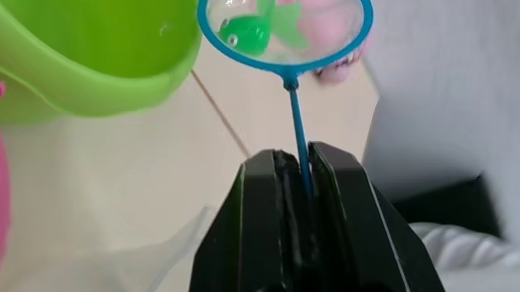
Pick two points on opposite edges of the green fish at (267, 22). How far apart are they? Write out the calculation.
Real span ≈ 3.8 cm
Edges: (218, 32), (299, 16)
Span in pixels = √((299 − 218)² + (32 − 16)²) = 83 px
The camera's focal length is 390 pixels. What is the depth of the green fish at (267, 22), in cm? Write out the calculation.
Depth = focal length × real span ÷ span in pixels = 390 × 3.8 ÷ 83 = 17.9 cm
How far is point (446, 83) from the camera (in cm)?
73.5
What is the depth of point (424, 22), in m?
0.676
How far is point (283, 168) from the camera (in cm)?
8.2
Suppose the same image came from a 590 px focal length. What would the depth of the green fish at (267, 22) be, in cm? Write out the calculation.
Depth = focal length × real span ÷ span in pixels = 590 × 3.8 ÷ 83 = 27.0 cm
